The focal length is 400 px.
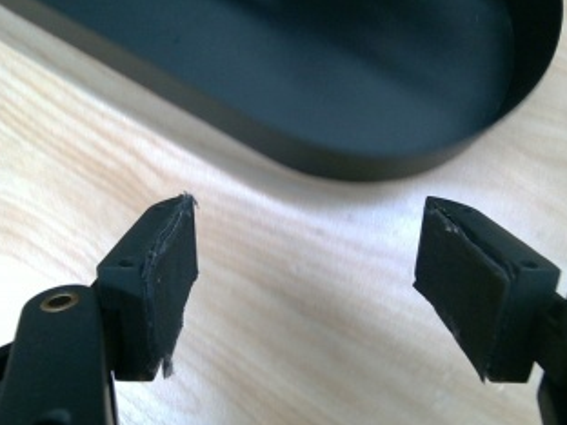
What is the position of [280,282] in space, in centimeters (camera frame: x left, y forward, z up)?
(0.1, 15.1, -2.7)

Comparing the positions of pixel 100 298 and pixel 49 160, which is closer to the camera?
pixel 100 298

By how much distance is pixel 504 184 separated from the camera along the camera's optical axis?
166 millimetres

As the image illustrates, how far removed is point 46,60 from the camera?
0.174 m

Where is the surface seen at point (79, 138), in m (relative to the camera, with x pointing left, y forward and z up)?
(0.086, 0.164, 0.031)

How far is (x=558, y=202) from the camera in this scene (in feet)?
0.541

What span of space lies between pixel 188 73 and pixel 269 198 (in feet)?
0.223

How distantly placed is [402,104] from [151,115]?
109 mm

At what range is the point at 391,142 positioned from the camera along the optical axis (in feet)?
0.549

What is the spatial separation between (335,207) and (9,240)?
129 mm

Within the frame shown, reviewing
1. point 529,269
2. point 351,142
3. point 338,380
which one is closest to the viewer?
point 529,269

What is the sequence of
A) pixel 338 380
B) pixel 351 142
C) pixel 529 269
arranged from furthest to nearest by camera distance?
pixel 351 142, pixel 338 380, pixel 529 269

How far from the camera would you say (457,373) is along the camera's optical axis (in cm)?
14.5

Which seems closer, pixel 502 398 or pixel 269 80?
pixel 502 398

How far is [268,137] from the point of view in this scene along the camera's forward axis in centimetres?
15.0

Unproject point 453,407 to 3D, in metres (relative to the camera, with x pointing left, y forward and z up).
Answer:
(-0.061, 0.142, -0.070)

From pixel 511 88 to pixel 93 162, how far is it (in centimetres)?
18.2

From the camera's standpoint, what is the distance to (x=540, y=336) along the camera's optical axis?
0.071 meters

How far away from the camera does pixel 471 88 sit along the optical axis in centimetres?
17.6

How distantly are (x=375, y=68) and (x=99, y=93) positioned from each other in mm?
123

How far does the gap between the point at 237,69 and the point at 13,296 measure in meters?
0.128

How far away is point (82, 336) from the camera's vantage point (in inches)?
2.30

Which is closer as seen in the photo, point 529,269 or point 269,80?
point 529,269
